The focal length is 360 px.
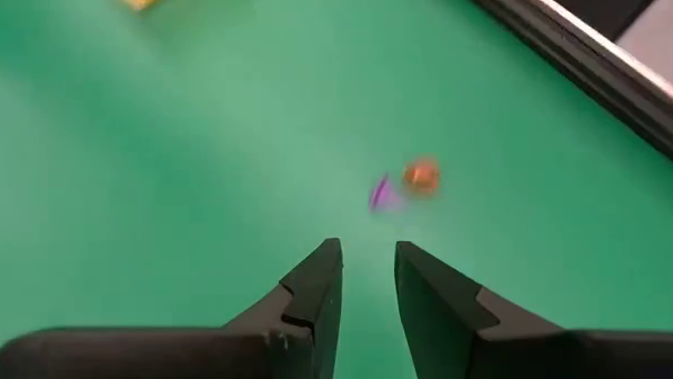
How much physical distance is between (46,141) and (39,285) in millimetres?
107

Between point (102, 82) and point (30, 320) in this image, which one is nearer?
point (30, 320)

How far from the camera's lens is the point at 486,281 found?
220 mm

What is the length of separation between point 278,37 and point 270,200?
135mm

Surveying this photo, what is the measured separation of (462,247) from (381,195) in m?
0.061

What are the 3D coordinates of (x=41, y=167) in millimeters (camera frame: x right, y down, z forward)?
(-217, -16, 262)

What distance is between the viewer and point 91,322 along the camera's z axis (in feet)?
0.743

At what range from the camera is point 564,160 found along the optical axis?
0.240 metres

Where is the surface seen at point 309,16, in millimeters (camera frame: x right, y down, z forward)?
(-22, -140, 292)

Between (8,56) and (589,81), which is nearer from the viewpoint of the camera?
(589,81)

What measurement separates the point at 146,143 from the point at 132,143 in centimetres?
1.0

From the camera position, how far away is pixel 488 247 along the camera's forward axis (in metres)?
0.226

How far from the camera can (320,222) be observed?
240 mm

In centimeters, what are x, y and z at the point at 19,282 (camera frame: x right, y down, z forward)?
(-21.2, 6.2, 23.7)

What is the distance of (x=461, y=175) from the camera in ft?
0.799

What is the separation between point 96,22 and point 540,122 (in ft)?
1.180

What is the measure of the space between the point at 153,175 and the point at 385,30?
206 millimetres

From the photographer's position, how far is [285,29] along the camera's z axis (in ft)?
0.950

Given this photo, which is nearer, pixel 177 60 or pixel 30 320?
pixel 30 320

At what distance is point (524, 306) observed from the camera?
213mm

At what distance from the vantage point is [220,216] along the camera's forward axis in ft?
0.802
